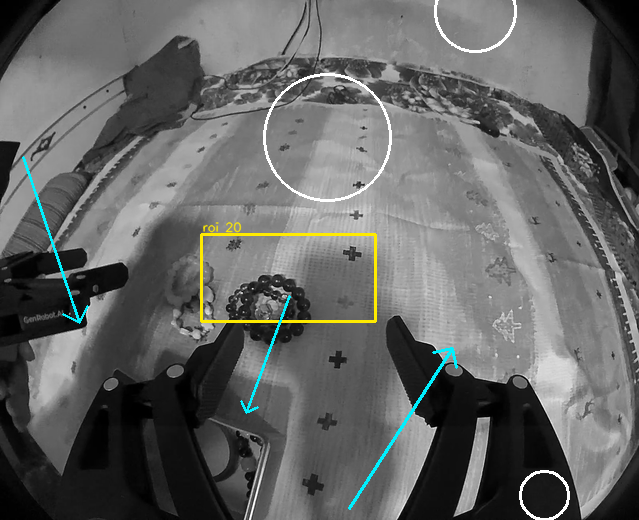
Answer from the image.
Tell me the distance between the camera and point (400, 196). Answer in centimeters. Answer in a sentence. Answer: Its depth is about 31.9 cm.
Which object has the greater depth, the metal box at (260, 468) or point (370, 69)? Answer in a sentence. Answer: It's point (370, 69).
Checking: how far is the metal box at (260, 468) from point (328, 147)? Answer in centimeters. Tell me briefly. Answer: Best guess: 44.7 cm.
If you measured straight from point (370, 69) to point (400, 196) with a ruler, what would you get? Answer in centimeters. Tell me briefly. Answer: Approximately 62.1 cm.
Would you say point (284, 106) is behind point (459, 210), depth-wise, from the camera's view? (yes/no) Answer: yes
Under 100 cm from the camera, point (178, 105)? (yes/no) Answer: yes
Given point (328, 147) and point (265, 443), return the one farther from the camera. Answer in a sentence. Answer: I think point (328, 147).
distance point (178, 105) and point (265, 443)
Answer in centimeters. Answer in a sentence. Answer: My estimate is 89.1 cm.
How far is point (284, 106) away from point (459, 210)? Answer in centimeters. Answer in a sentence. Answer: I'd say 50.4 cm.
